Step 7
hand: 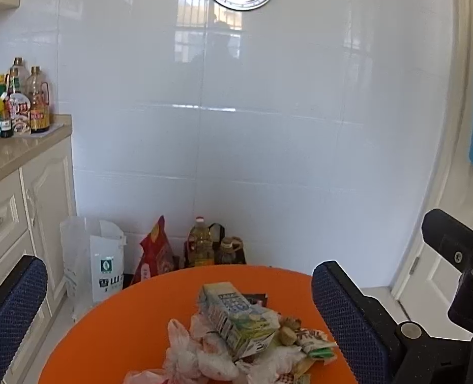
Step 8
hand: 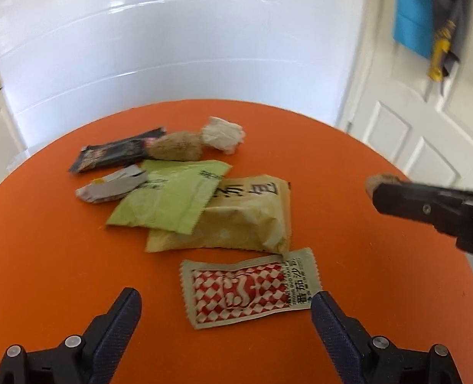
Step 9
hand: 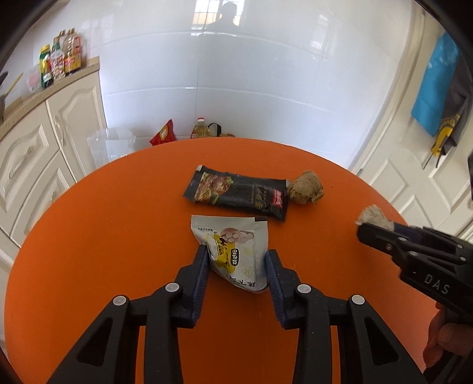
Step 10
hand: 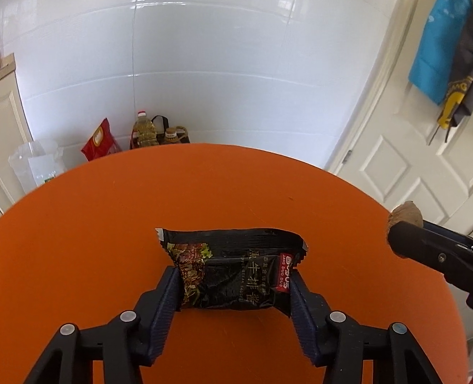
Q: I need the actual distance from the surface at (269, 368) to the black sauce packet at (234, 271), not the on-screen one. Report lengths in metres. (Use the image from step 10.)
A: My estimate is 0.07 m.
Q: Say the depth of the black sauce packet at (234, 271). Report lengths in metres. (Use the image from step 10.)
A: Around 0.11 m.
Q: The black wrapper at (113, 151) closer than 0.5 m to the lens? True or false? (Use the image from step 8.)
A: True.
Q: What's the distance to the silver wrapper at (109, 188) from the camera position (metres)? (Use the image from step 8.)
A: Close to 0.20 m.
